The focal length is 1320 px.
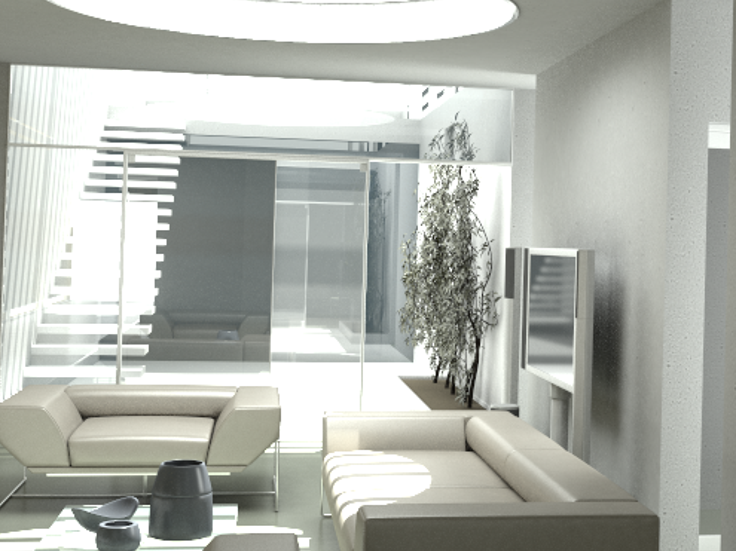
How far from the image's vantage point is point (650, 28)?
21.3ft

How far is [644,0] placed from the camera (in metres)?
6.32

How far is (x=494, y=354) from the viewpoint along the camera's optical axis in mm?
10690

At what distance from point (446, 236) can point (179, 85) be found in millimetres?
3017

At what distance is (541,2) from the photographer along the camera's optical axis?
21.3 ft

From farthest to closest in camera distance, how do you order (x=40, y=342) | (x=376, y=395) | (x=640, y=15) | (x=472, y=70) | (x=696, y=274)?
(x=376, y=395) → (x=40, y=342) → (x=472, y=70) → (x=640, y=15) → (x=696, y=274)

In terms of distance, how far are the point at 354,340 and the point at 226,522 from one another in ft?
13.2

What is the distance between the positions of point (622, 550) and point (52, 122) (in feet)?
21.5

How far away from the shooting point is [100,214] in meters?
9.88

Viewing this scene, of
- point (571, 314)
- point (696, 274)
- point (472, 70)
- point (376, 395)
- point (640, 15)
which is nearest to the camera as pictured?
point (696, 274)

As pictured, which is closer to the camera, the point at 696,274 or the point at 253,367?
the point at 696,274

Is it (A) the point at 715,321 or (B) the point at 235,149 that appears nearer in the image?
(A) the point at 715,321

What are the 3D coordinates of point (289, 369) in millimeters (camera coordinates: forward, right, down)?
(9982, -577, 694)

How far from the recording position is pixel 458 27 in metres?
7.61

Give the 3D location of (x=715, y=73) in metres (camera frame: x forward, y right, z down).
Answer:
(6.16, 1.66, -0.97)

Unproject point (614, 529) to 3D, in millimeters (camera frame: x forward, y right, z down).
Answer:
(4446, 836, 862)

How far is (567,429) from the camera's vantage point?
300 inches

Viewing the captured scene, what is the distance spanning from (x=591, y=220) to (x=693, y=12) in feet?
5.77

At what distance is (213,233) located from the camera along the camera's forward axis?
32.5ft

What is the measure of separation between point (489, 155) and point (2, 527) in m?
4.77

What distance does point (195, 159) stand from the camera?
9883mm

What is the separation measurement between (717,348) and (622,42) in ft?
5.83

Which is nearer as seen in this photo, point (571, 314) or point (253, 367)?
point (571, 314)
